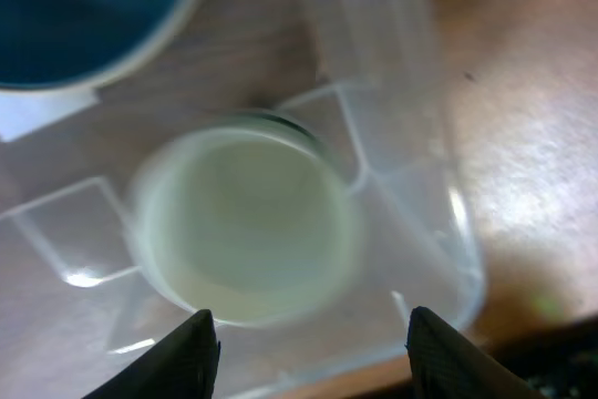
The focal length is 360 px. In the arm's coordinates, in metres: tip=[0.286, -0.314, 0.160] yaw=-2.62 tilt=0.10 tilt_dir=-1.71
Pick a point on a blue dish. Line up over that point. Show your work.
Blue dish: at (39, 43)
Where the gripper would land: (301, 160)
Offset right in the image ≈ -0.139 m
Offset up in the image ≈ 0.073 m
Image right, in the arm's axes = (cos(yaw), sin(yaw)) = (cos(-2.62), sin(-2.62)) = (-0.867, -0.498)
Image up, in the arm's axes = (-sin(yaw), cos(yaw)) = (0.498, -0.867)
Move = offset right × image right + offset up × image up = -0.139 × (-0.867, -0.498) + 0.073 × (0.498, -0.867) = (0.157, 0.006) m
New position = tip + move = (0.286, -0.314) + (0.157, 0.006) = (0.443, -0.308) m
Length of the move = √(0.157² + 0.006²) = 0.157 m
Lined up before the move (within 0.02 m)? 0.157 ≥ 0.02, so no
